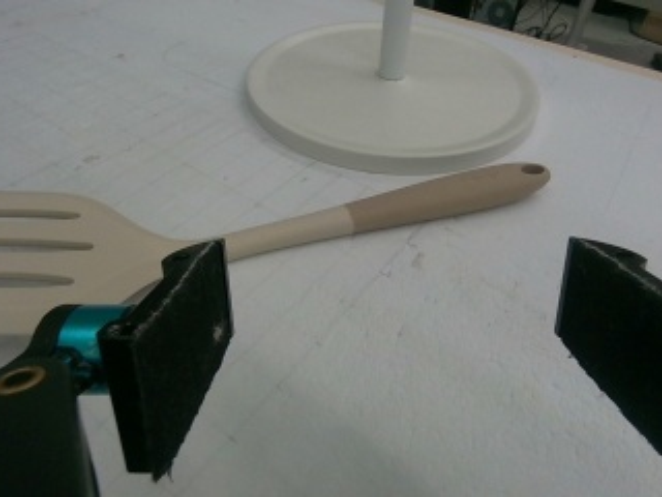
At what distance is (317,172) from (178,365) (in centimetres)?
19.5

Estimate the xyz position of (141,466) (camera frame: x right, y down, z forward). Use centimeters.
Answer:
(-2.8, 3.2, 6.7)

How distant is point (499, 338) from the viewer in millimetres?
182

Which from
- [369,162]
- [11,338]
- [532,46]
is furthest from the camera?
[532,46]

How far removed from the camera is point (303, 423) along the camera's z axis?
0.158 metres

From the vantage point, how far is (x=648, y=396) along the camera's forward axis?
72 millimetres

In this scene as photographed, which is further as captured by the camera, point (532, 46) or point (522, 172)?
point (532, 46)

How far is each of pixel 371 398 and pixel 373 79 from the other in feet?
0.759

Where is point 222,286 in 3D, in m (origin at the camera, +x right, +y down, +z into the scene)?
(-0.023, 0.008, 0.095)

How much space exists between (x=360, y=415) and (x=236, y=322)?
2.52 inches

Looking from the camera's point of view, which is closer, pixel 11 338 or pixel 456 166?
pixel 11 338

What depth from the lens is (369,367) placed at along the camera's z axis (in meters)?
0.173

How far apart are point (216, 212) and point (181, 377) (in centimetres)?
16.8

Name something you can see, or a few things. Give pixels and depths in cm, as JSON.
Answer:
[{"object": "spatula", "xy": [282, 232], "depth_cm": 21.7}]

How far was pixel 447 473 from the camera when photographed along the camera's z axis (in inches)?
5.76

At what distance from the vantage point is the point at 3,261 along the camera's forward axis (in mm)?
205

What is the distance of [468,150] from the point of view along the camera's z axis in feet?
0.841

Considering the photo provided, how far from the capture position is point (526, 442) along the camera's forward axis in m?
0.153
